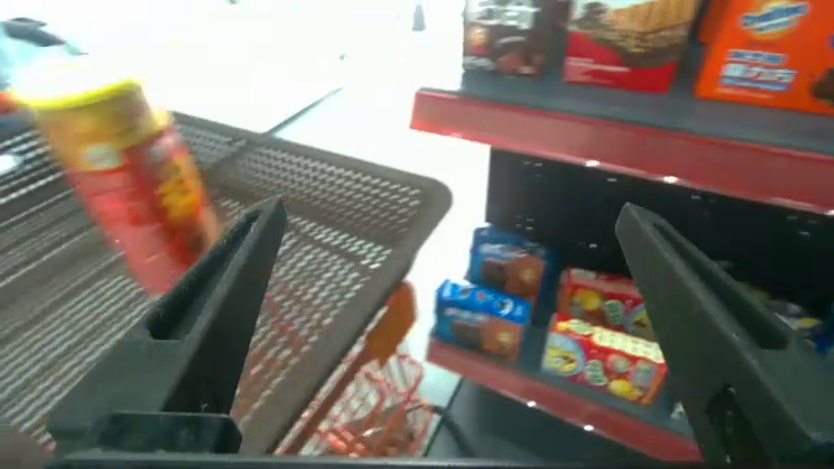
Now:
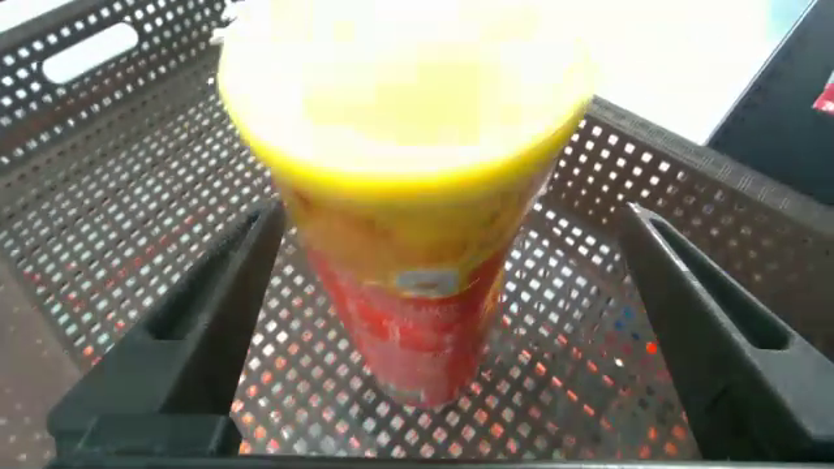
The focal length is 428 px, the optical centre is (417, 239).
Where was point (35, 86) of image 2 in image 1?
out of view
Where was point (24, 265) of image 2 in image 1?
out of view
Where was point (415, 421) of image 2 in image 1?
hidden
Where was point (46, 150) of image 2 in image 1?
out of view
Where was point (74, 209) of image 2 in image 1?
out of view
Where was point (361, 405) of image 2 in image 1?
hidden
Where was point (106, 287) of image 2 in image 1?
out of view
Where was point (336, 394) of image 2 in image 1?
hidden
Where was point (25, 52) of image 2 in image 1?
out of view
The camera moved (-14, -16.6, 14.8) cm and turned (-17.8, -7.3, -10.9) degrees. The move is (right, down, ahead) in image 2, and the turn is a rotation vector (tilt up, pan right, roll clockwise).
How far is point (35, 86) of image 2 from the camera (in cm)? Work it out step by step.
Same point in image 1: out of view, so can't triangulate
Estimated depth ~ 31.4 cm
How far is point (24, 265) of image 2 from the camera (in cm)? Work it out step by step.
Same point in image 1: out of view, so can't triangulate
Estimated depth ~ 29.1 cm
